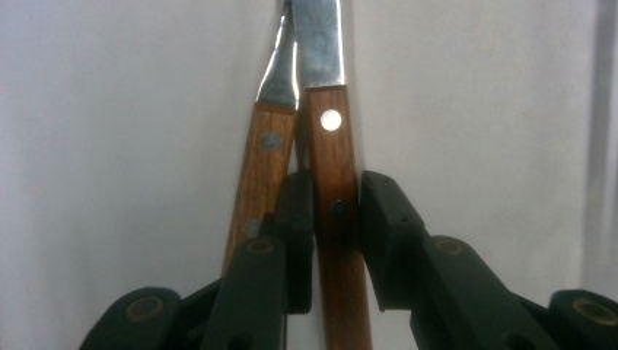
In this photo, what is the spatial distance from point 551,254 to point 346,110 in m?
0.104

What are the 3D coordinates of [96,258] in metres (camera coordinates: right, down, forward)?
(-0.072, 0.029, 0.107)

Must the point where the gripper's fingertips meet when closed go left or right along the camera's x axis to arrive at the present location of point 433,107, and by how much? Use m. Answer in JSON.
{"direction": "right", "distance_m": 0.034}

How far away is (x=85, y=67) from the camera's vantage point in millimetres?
97

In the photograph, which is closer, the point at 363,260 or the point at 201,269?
the point at 363,260

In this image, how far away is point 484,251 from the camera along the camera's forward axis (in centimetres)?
11.9

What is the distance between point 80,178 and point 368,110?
97 millimetres

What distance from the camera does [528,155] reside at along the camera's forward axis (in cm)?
11.5

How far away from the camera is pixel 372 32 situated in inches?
4.09

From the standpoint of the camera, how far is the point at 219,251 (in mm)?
110

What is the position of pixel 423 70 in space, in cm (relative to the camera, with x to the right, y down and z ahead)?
(3.9, -3.5, 10.7)

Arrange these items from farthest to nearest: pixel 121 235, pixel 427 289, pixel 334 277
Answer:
1. pixel 121 235
2. pixel 334 277
3. pixel 427 289

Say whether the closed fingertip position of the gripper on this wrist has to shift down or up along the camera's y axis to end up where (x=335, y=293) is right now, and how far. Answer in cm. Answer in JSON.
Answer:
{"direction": "down", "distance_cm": 2.6}

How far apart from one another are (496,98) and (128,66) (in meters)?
0.123

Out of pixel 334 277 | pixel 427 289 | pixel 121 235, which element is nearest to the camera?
pixel 427 289

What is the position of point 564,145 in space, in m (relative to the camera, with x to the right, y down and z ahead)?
(0.094, -0.011, 0.115)

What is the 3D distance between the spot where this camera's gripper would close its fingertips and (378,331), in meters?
0.053

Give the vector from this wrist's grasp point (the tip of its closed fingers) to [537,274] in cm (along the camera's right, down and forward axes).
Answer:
(8.0, 3.2, 1.0)

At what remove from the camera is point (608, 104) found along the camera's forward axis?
0.114m

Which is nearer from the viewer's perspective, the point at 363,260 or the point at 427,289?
the point at 427,289

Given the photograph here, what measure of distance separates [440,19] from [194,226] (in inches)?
4.27

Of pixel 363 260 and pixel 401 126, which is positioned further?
pixel 401 126

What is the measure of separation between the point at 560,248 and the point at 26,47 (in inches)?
7.72

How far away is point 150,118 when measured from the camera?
10.1cm

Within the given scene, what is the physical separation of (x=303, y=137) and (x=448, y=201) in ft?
0.200

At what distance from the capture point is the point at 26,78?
96mm

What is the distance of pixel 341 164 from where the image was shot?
0.083 metres
